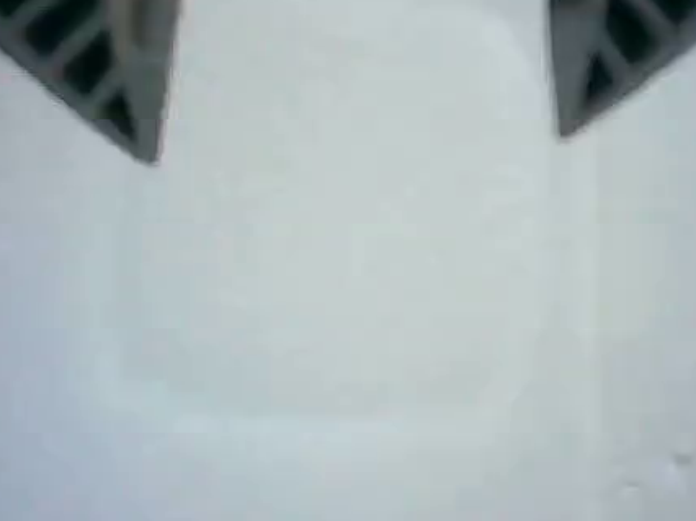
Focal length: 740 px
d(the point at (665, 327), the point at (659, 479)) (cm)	4.1
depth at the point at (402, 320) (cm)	19.0
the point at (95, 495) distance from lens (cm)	19.1
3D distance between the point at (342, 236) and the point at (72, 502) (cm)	10.0
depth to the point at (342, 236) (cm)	18.4
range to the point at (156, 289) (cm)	18.3
